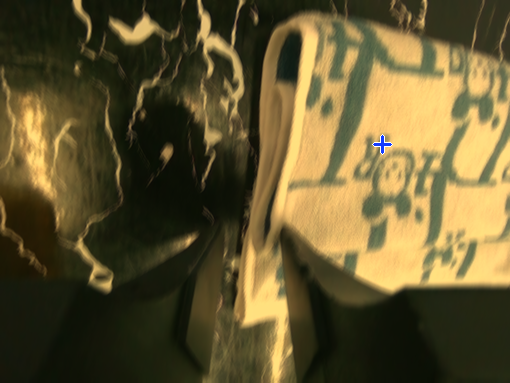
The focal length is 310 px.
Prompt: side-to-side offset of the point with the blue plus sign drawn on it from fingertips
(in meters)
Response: right 0.061 m

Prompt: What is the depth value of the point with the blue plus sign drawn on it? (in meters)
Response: around 0.146 m

